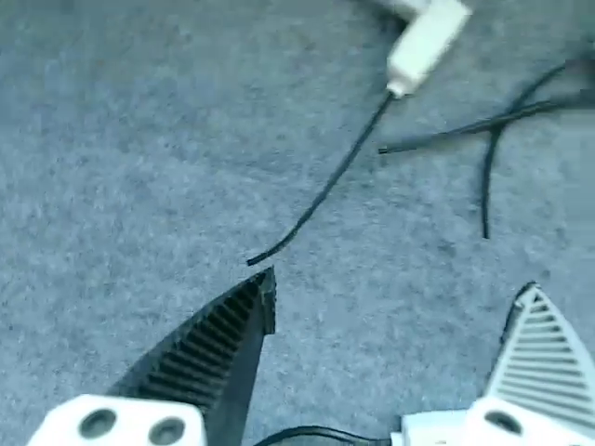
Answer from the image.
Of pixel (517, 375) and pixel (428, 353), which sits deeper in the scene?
pixel (428, 353)
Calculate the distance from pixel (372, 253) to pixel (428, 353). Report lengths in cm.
6.8 cm
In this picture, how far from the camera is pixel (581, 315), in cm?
24.3 cm
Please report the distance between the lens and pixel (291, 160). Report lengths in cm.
25.9 cm
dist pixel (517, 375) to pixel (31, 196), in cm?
29.2 cm
